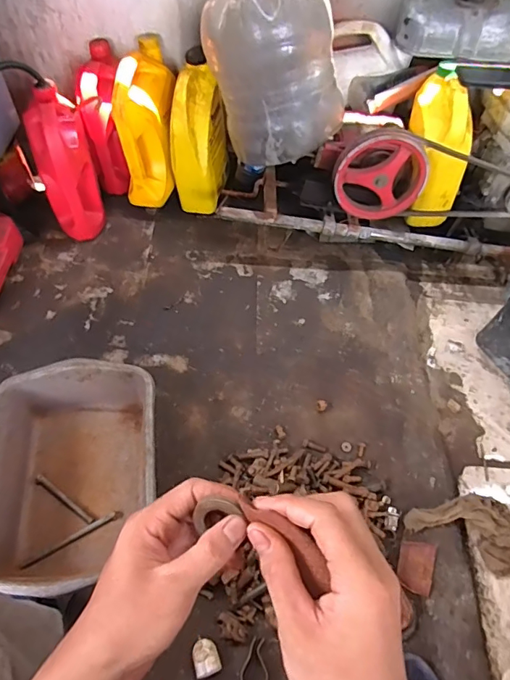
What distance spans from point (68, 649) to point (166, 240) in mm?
973

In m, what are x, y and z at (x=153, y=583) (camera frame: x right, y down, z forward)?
(-0.058, 0.139, 0.259)

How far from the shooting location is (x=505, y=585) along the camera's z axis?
0.78 m

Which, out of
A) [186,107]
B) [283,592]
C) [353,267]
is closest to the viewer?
[283,592]

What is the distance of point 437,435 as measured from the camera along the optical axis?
2.975 ft

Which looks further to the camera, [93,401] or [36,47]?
[36,47]

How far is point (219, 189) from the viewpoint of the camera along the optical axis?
3.808 feet

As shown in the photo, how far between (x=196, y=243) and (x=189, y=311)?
0.21 meters

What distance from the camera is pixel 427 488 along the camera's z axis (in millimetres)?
827

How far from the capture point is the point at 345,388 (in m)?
0.94

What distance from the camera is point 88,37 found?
1.02 m

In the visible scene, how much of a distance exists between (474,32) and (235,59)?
47.4cm

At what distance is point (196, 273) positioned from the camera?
108.3 centimetres

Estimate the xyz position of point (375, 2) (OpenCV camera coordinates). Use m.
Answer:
(0.250, -0.698, 0.942)

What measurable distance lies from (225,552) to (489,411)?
85.1 centimetres

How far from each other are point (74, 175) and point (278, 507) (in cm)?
90.9

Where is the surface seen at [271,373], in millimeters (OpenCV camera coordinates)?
(34, 71, 953)

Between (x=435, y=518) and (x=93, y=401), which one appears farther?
(x=93, y=401)

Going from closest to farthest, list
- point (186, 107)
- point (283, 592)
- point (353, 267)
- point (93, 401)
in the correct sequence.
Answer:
point (283, 592)
point (93, 401)
point (186, 107)
point (353, 267)

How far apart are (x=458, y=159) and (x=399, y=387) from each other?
482 millimetres

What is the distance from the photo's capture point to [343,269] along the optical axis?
111.0 cm

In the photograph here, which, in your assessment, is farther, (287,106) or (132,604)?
(287,106)

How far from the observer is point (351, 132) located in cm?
95.9
